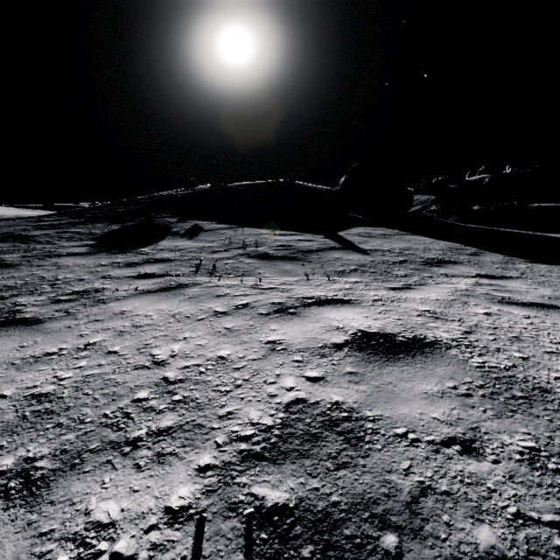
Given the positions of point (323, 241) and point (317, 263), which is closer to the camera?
point (317, 263)

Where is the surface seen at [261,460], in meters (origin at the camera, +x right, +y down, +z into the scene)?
(-0.07, 0.70, 1.09)

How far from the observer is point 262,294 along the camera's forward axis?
3223mm

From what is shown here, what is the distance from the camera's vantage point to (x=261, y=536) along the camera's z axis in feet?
2.81

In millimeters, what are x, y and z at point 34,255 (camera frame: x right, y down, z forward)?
(-5694, -558, 6496)

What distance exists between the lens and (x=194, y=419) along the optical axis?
52.1 inches

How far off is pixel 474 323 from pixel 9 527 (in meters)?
2.88

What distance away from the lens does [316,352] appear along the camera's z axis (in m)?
1.81

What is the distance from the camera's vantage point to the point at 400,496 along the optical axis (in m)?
0.95

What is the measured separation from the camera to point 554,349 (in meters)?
1.86

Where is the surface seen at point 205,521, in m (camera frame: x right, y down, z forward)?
(-0.23, 0.74, 0.86)

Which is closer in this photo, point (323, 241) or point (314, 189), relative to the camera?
point (323, 241)

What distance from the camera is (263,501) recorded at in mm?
950

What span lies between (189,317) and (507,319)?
9.37 feet

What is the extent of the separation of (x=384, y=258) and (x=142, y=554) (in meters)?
5.73

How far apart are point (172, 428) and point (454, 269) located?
539cm

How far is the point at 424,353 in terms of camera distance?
5.68 feet

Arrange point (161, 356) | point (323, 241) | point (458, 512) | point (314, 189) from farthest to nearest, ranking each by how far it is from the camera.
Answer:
point (314, 189) > point (323, 241) > point (161, 356) > point (458, 512)

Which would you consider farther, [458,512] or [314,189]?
[314,189]

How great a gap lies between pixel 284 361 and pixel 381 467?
2.60 ft

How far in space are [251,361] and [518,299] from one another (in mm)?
3325

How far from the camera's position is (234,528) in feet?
2.89

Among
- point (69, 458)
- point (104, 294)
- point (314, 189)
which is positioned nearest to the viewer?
point (69, 458)
